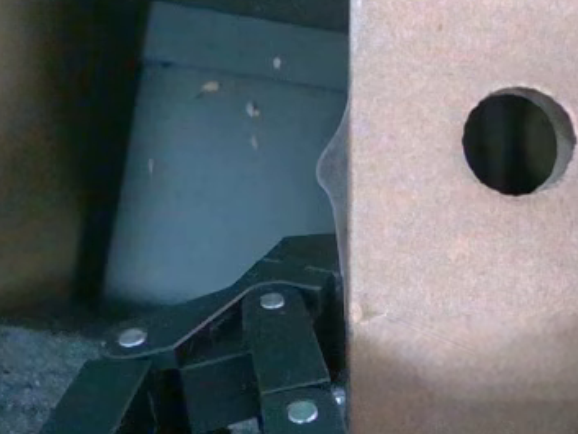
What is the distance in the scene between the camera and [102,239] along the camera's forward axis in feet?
1.796

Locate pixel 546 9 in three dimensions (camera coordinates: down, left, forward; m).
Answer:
(-0.037, -0.045, 0.118)

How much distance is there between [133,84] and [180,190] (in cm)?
8.6

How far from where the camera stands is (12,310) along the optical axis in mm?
476

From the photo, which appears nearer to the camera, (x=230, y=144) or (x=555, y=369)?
(x=555, y=369)

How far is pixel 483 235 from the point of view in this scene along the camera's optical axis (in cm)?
11.9

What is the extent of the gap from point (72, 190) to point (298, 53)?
0.183m

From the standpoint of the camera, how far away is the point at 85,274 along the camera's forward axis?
21.70 inches

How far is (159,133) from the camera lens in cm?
52.4

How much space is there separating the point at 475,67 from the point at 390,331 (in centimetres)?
4.8

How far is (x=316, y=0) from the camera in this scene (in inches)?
17.08

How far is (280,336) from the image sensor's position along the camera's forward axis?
0.110 m

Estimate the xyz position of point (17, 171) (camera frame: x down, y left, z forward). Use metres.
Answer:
(-0.029, 0.162, 0.480)

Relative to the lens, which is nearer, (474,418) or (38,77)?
(474,418)

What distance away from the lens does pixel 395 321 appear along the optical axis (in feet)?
0.395

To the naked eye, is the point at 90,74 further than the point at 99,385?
Yes

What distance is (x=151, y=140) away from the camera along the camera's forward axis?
20.65 inches

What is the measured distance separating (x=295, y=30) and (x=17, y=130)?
0.184 metres

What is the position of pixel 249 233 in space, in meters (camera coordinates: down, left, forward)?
(0.011, 0.025, 0.518)

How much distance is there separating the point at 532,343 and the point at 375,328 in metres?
0.027

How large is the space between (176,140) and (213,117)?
3.0 centimetres
